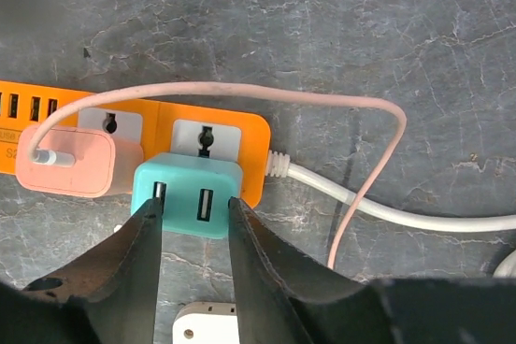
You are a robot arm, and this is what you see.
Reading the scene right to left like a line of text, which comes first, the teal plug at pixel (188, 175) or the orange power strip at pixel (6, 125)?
the teal plug

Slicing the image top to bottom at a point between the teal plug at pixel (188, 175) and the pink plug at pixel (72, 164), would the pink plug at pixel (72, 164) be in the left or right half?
left

